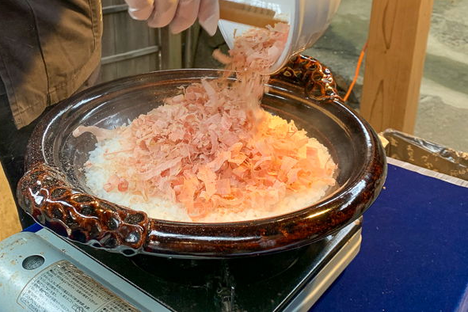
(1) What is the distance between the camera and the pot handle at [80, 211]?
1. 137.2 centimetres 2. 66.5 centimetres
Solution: 2. 66.5 centimetres
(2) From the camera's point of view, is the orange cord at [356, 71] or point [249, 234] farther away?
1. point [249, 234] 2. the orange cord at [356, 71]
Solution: 2. the orange cord at [356, 71]
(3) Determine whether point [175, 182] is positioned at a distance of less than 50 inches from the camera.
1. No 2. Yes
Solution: 2. Yes
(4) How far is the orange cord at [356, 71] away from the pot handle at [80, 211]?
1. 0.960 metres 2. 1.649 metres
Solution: 1. 0.960 metres
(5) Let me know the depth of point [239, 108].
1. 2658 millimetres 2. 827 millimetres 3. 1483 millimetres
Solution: 2. 827 millimetres
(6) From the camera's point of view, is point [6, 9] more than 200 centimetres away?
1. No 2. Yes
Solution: 1. No
